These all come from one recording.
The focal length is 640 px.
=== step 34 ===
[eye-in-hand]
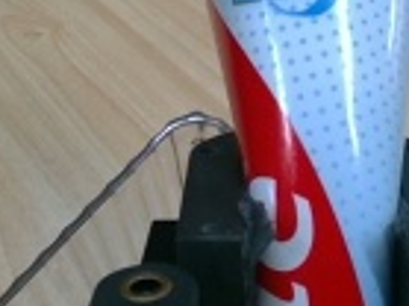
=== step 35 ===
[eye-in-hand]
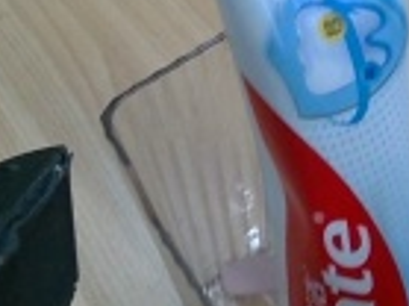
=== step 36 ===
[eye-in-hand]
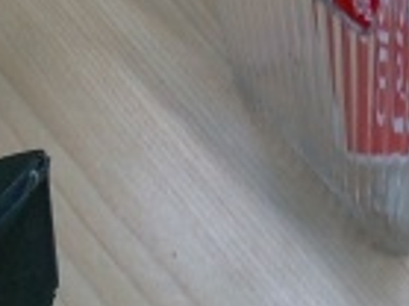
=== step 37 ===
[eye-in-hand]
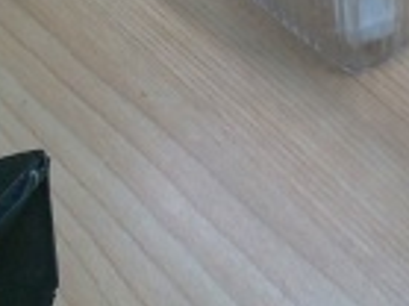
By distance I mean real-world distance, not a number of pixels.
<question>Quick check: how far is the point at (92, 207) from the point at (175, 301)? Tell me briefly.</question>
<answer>Straight line: 1.7in.</answer>
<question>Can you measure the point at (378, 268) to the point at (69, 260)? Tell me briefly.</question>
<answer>Roughly 3.5in in a straight line.</answer>
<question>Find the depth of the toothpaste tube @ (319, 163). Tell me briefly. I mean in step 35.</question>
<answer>About 5.1in from the camera.</answer>
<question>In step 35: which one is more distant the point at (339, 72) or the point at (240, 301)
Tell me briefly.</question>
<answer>That would be the point at (240, 301).</answer>
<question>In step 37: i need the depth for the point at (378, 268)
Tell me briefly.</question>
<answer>It's roughly 6.6in from the lens.</answer>
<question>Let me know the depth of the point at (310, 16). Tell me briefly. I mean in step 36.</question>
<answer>6.0in or so.</answer>
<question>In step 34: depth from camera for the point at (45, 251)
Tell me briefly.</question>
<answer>Somewhere near 9.5in.</answer>
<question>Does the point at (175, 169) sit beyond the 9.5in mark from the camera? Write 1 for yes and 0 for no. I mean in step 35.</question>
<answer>0</answer>
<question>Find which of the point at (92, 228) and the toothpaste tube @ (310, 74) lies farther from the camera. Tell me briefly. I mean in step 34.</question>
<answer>The point at (92, 228), it's more distant.</answer>
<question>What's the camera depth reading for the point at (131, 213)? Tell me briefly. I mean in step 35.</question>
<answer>It's 9.9in away.</answer>
